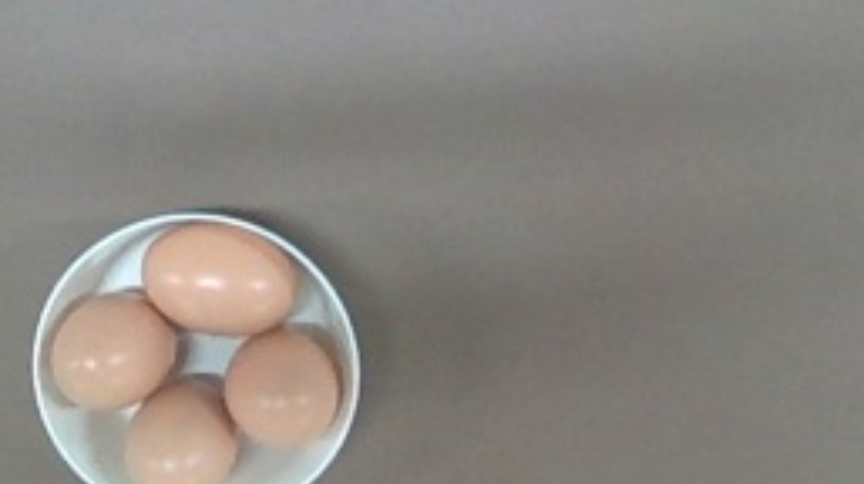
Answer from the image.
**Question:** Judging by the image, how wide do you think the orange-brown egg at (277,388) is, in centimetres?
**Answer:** Roughly 4.2 cm.

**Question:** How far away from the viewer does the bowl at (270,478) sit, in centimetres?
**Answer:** Roughly 48.5 cm.

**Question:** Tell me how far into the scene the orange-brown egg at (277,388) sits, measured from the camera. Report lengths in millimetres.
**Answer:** Roughly 471 mm.

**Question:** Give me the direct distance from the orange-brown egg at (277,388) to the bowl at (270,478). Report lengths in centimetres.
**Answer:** Roughly 3.9 cm.

